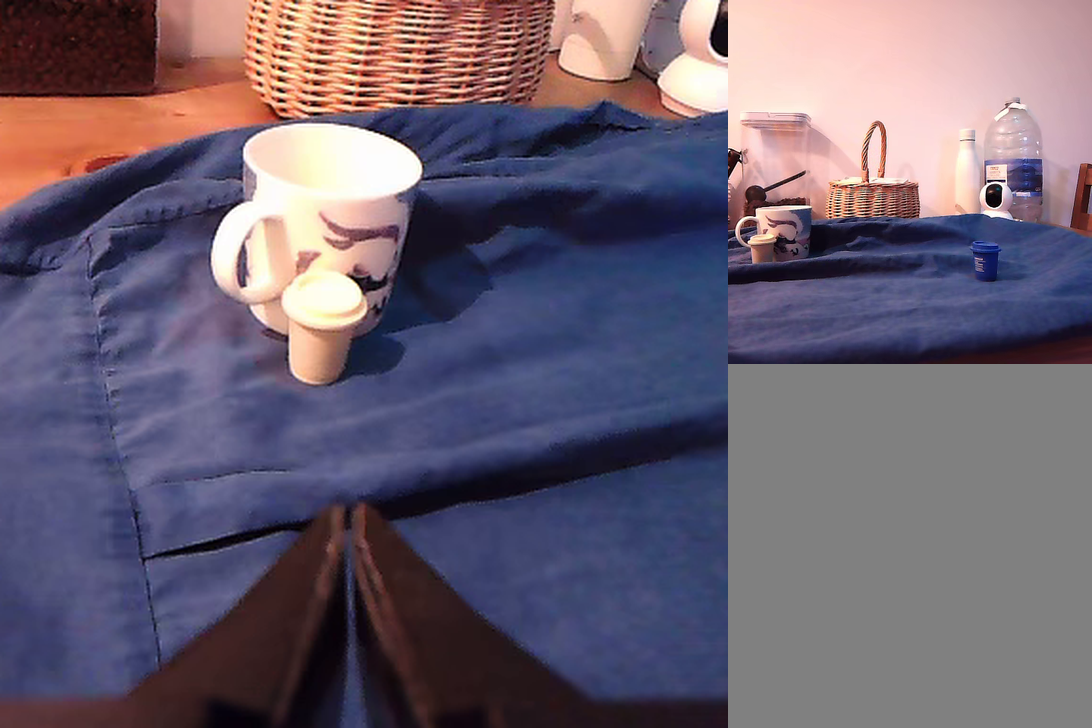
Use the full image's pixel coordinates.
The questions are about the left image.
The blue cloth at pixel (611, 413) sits 0.358 m from the camera.
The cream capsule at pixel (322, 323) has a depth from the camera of 0.354 m.
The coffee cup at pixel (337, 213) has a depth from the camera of 0.366 m.
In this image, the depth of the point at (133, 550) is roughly 0.287 m.
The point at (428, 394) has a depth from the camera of 0.381 m.
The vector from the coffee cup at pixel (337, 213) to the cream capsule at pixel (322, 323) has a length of 0.050 m.
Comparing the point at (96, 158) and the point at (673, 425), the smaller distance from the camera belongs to the point at (673, 425).
